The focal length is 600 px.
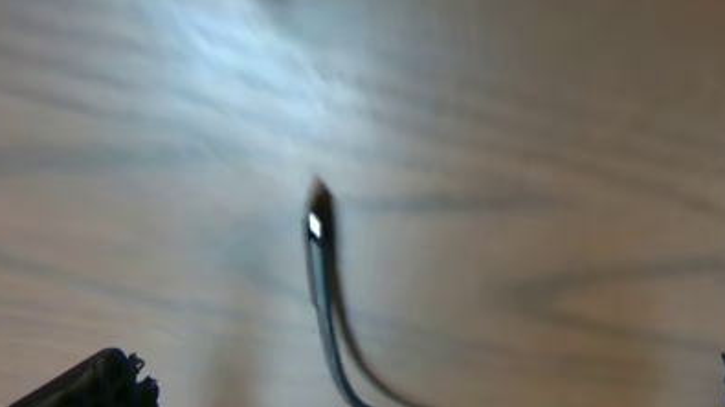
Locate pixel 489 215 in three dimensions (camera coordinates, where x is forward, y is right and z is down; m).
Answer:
(0.170, 0.037, 0.003)

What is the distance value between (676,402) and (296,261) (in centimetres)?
18.6

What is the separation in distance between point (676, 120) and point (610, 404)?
0.524ft

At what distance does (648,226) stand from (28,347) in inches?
8.37

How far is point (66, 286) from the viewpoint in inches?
7.72

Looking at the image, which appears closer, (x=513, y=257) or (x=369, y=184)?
(x=369, y=184)

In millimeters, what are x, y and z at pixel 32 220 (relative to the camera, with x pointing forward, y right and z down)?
(174, -91, 4)

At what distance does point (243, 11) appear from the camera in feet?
0.409

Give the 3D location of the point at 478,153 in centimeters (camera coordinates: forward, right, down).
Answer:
(15.2, 3.0, -1.3)

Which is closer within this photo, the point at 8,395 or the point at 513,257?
the point at 513,257

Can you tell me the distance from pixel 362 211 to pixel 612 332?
0.366 feet

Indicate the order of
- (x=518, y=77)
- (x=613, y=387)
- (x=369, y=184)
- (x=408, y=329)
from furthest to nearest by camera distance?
(x=613, y=387) > (x=408, y=329) > (x=369, y=184) > (x=518, y=77)

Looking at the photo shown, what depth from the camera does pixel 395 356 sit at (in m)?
0.226

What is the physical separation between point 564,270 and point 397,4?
10.8cm

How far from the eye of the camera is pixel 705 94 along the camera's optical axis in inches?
5.37

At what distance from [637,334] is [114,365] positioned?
18.7cm

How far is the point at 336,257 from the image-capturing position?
0.184 metres

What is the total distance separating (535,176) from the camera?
15.8 cm

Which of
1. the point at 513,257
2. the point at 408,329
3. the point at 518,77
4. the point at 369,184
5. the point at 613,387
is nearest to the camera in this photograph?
the point at 518,77

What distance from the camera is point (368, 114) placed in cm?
14.3

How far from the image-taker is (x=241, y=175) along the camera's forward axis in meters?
0.159

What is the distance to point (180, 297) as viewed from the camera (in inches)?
7.87

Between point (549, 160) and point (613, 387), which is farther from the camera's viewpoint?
point (613, 387)
